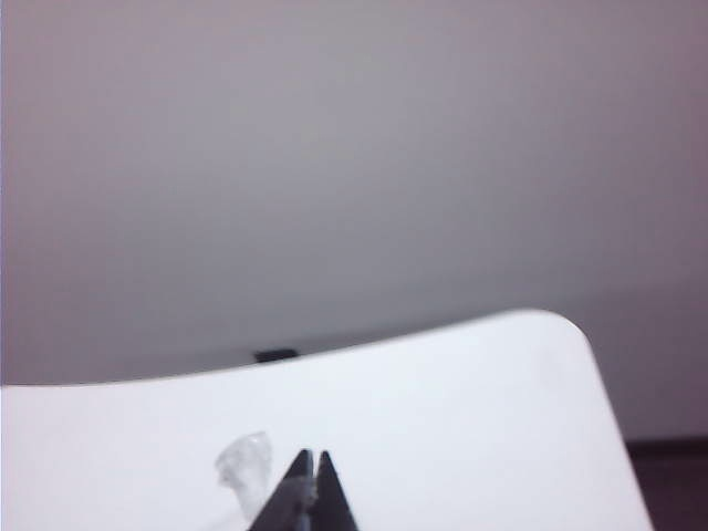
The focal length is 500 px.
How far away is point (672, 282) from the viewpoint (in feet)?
2.462

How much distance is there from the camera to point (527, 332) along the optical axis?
0.468 m

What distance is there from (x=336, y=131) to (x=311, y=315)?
1.123 feet

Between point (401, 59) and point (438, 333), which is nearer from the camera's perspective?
point (438, 333)

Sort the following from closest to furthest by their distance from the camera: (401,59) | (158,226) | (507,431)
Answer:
(507,431), (401,59), (158,226)

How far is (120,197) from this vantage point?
2.580 ft

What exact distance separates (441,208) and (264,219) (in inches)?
10.68

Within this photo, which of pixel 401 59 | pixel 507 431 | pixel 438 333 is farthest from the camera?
pixel 401 59

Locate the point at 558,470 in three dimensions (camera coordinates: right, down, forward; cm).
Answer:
(13.6, 14.2, 34.8)

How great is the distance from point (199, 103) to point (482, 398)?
1.752ft

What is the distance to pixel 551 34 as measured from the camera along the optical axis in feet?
1.944

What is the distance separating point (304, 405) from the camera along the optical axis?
46.8 cm

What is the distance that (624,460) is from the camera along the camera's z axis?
1.129 ft

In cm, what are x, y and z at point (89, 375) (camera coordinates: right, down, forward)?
(-56.2, 23.1, 104.8)

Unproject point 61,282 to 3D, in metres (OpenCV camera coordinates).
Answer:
(-0.533, 0.033, 0.903)

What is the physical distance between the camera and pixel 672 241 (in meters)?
0.710

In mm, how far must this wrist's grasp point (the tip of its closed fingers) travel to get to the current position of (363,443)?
335

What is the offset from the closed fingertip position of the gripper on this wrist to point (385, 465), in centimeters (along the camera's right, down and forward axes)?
(2.8, 11.8, 29.3)

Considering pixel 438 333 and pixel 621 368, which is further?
pixel 621 368

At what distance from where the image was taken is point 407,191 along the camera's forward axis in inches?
28.46

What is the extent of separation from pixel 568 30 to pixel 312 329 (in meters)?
0.599

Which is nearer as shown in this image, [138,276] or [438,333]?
[438,333]

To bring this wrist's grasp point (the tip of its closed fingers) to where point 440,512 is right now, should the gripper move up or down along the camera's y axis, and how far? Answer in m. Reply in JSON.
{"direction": "down", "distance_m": 0.132}

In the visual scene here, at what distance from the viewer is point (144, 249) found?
2.751ft

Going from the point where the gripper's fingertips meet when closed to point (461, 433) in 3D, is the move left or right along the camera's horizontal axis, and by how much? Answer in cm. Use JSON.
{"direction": "right", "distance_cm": 8.8}

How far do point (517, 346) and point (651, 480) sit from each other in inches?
31.81

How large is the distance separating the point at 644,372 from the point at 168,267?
0.840 meters
